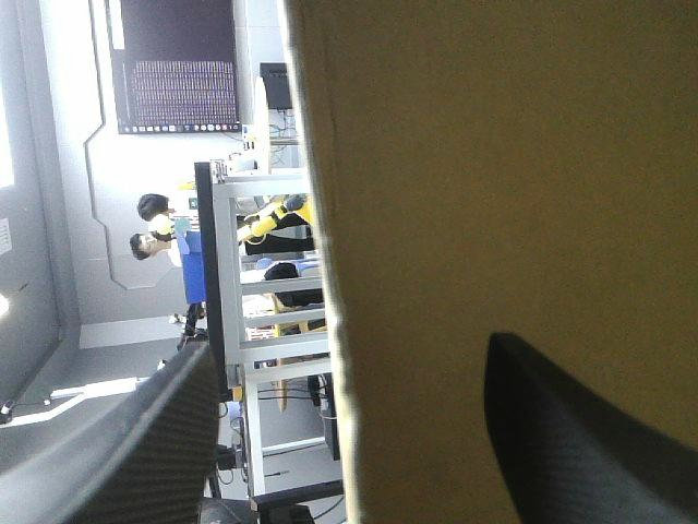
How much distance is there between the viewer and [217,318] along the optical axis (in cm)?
149.6

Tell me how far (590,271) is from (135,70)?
14.999ft

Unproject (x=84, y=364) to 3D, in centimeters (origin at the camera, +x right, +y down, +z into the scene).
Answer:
(-205.7, 102.0, 430.4)

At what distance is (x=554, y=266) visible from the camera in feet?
0.50

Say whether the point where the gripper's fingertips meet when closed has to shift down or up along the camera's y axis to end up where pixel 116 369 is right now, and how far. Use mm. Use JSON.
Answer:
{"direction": "down", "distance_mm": 1015}

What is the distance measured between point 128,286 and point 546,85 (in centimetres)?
480.8

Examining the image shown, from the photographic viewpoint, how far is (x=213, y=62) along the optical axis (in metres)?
4.34

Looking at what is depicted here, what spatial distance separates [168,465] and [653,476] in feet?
0.24

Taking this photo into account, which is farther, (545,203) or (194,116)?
(194,116)

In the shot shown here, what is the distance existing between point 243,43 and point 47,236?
218.5 centimetres

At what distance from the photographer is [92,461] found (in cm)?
7.3

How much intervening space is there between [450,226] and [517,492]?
68 millimetres

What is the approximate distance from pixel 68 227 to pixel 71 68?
123.2 cm

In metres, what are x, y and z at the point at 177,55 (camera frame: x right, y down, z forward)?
(-1.312, -1.413, 4.257)

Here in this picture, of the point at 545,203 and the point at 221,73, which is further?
the point at 221,73

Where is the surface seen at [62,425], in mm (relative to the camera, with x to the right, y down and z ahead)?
(-1887, 1273, 3649)

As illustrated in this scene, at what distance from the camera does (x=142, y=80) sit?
423.1 centimetres

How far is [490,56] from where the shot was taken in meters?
0.15

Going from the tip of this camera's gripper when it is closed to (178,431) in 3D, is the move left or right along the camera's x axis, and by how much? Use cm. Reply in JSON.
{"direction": "left", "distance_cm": 3.1}

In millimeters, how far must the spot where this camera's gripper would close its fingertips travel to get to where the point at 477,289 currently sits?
48

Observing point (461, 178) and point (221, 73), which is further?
point (221, 73)

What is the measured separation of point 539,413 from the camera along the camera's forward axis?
91mm

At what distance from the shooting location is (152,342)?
455.3 cm

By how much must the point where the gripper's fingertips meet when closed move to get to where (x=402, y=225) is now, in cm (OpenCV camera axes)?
(1.4, -3.4, 2.4)

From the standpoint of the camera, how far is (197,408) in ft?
0.34
